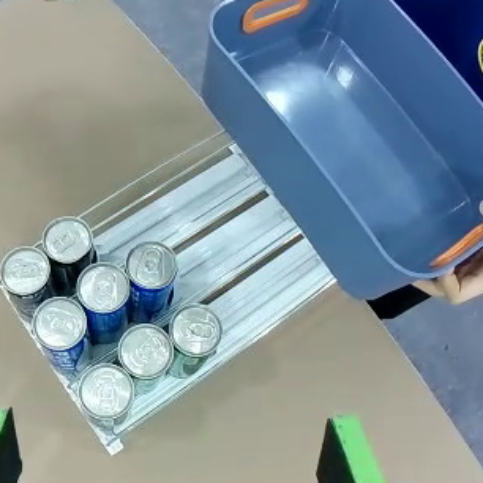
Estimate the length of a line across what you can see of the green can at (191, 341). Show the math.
Real size ≈ 4.3 cm
Endpoints: (172, 341), (218, 341)
Apparent size = 218 − 172 = 46 px
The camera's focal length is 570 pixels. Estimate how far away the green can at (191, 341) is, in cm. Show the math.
Depth = focal length × real size ÷ apparent size = 570 × 4.3 ÷ 46 = 53.3 cm
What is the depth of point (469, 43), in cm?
50.2
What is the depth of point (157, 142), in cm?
76.7
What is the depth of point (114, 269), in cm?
55.2
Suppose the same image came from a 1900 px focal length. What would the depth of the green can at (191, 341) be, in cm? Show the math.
Depth = focal length × real size ÷ apparent size = 1900 × 4.3 ÷ 46 = 177.6 cm
